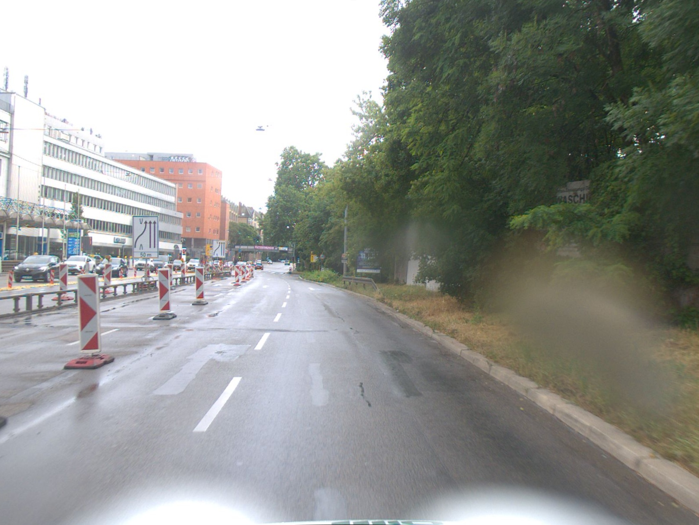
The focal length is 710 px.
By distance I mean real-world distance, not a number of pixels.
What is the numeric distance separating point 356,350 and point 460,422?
5.54 m

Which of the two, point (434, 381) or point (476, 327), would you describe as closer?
point (434, 381)

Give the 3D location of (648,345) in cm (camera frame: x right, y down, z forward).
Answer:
(430, 113, 1016)

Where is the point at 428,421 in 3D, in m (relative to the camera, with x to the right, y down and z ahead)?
(0.78, 1.50, 7.01)

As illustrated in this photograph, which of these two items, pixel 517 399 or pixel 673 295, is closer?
pixel 517 399

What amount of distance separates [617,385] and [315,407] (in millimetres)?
3173

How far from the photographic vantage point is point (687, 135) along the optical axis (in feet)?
29.2

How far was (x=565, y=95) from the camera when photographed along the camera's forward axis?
14380 millimetres

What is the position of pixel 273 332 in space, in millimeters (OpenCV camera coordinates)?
(-1660, 1446, 15399)

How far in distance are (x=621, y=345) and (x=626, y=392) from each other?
9.08 ft

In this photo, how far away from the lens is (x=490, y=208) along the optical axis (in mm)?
17617

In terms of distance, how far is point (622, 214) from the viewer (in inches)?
509

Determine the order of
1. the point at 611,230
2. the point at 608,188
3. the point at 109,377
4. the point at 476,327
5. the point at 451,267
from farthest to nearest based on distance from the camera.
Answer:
the point at 451,267
the point at 476,327
the point at 608,188
the point at 611,230
the point at 109,377

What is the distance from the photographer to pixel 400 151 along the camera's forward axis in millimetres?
22811

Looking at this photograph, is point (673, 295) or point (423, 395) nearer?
point (423, 395)

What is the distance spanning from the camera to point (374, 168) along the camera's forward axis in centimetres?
2869

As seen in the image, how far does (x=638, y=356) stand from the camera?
883 cm

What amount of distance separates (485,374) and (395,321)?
923cm

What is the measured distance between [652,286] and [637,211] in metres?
1.34

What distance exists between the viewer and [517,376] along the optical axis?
914 cm

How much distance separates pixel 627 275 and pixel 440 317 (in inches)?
276

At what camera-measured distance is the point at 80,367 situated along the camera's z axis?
9.80 m

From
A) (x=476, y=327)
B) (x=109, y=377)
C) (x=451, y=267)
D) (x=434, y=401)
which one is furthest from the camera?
(x=451, y=267)
